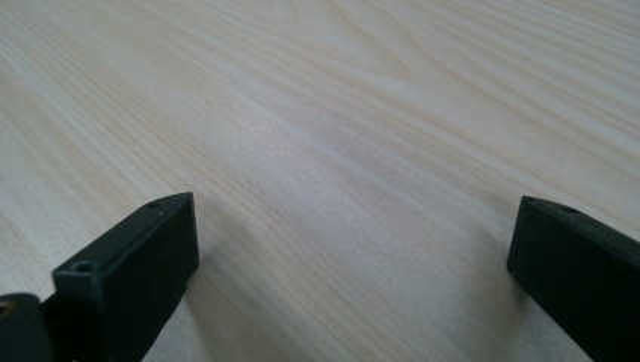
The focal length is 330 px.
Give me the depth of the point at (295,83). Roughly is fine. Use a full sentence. The camera's distance to the point at (295,83) comes out to 0.13 m.
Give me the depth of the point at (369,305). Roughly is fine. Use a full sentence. The camera's distance to the point at (369,305) comes out to 0.09 m.
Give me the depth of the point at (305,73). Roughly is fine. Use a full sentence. The camera's distance to the point at (305,73) comes out to 0.13 m.
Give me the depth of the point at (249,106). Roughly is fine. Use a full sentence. The camera's distance to the point at (249,106) comes out to 0.12 m.
